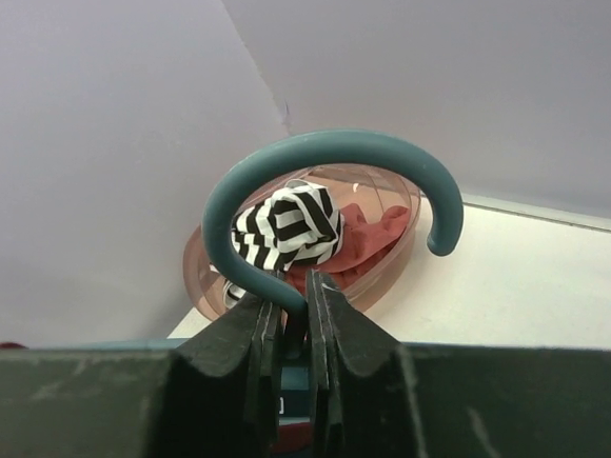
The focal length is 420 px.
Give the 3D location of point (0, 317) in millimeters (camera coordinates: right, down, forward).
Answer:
(-448, 130, 595)

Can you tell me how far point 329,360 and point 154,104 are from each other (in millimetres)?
714

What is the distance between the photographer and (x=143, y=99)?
68.3 cm

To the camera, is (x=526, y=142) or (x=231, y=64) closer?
(x=526, y=142)

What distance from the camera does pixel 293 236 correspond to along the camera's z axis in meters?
0.581

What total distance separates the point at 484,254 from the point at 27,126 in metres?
0.704

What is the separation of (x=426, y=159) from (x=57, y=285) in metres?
0.706

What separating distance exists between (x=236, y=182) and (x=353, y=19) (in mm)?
623

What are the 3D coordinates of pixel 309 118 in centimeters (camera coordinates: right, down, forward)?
(0.8, -23.5, 87.8)

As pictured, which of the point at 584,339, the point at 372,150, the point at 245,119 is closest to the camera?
the point at 372,150

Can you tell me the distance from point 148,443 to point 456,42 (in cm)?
62.9

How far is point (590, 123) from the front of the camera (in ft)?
1.764

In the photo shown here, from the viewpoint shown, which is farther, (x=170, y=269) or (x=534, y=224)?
(x=170, y=269)

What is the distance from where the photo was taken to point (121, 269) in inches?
28.34

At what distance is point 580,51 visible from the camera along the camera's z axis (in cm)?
47.7

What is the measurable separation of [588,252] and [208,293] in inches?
23.23

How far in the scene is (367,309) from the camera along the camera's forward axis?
641mm

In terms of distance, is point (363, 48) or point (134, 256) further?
point (134, 256)

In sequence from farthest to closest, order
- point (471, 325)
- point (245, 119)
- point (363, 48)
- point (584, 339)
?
point (245, 119)
point (363, 48)
point (471, 325)
point (584, 339)

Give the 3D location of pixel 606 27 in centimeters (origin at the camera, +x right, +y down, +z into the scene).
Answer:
(32.5, -21.7, 44.6)

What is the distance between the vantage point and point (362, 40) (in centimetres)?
64.2

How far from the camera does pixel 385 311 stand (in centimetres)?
65.4

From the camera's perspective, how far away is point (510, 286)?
1.981 feet
